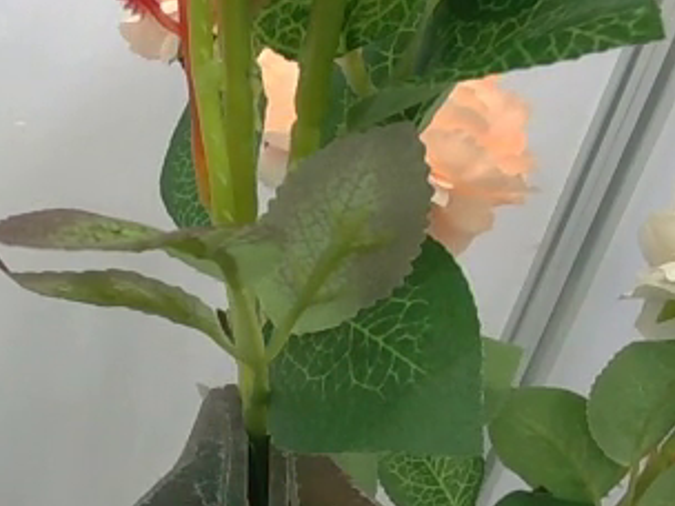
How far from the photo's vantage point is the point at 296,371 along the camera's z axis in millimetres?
121

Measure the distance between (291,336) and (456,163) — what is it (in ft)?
0.32

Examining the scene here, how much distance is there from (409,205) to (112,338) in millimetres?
487

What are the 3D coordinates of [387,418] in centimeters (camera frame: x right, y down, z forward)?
(0.7, 2.3, 11.9)

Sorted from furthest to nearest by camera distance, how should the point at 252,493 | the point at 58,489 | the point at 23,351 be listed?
the point at 58,489, the point at 23,351, the point at 252,493

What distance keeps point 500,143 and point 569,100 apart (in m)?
0.38

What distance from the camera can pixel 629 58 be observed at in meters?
0.55

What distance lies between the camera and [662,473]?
0.23 m

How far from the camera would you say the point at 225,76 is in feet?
0.32

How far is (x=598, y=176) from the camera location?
0.57m

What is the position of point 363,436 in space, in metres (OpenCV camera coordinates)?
(0.003, 0.025, 0.118)

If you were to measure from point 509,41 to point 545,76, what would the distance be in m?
0.47

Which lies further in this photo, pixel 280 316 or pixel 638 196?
pixel 638 196

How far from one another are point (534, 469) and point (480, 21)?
0.17 m

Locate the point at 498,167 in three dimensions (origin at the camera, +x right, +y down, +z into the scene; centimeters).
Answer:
(3.8, -2.0, 20.9)

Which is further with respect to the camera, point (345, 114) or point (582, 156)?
point (582, 156)

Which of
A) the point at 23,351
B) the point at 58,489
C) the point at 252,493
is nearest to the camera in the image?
the point at 252,493

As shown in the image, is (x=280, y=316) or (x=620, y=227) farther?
(x=620, y=227)

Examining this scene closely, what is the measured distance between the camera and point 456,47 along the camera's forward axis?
0.341 feet

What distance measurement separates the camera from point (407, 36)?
0.11 metres

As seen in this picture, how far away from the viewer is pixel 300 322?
0.11 meters

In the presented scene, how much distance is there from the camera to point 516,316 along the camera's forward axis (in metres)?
0.61

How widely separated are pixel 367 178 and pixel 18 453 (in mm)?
551
